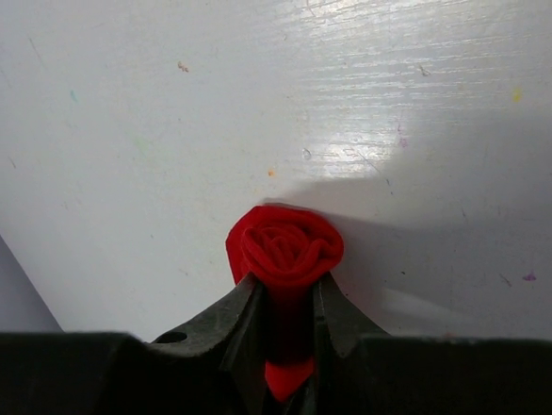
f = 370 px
**Exercise: find the lateral displacement from the fingertips to the red fabric sock.**
Left: 0.001 metres.

**how far away is the red fabric sock from the camera in this shot
[a] 0.142 metres
[b] 0.069 metres
[c] 0.606 metres
[d] 0.293 metres**
[a] 0.142 metres

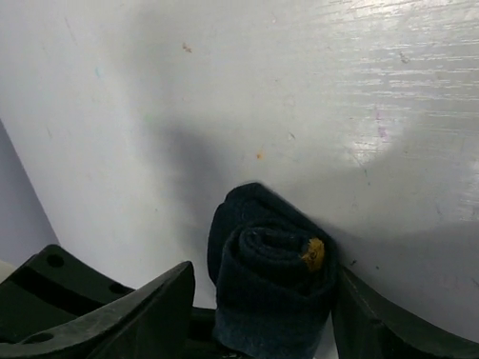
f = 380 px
**Exercise: find the lateral displacement from the fingertips to the half-rolled navy sock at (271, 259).**
Right: 0.004 metres.

**how far away is the half-rolled navy sock from the camera in this shot
[a] 1.303 metres
[b] 0.291 metres
[c] 0.137 metres
[d] 0.615 metres**
[c] 0.137 metres

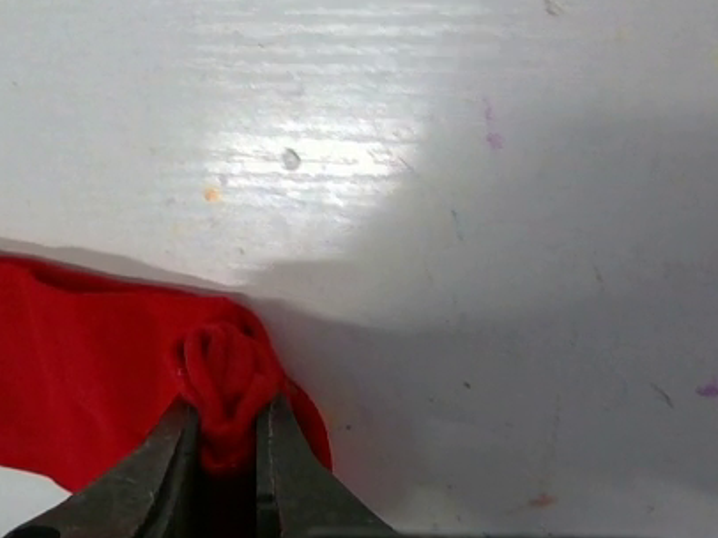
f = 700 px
**Exercise: find the lateral displacement from the fingertips to the red fabric sock.
[a] right: 0.055 metres
[b] left: 0.055 metres**
[b] left: 0.055 metres

**how far away is the red fabric sock from the camera in this shot
[a] 0.192 metres
[b] 0.105 metres**
[a] 0.192 metres

